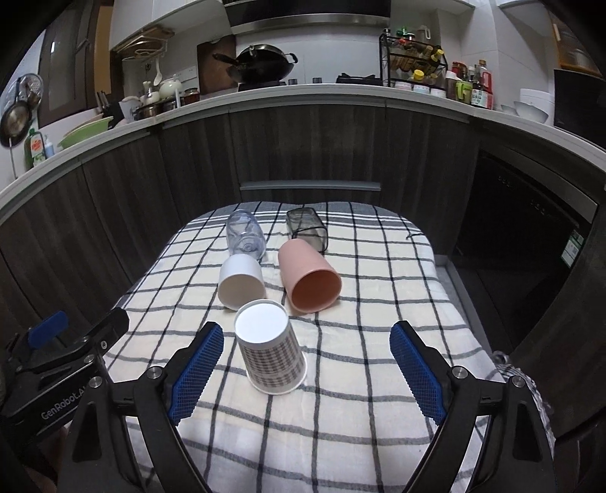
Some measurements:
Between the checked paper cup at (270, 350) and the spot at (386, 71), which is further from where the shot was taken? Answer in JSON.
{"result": "spot at (386, 71)"}
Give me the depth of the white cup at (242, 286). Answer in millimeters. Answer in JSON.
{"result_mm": 307}
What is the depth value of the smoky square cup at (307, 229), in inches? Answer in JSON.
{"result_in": 15.9}
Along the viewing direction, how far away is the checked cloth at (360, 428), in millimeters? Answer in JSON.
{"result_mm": 188}
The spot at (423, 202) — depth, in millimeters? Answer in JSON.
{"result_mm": 881}
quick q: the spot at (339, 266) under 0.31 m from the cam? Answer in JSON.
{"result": false}
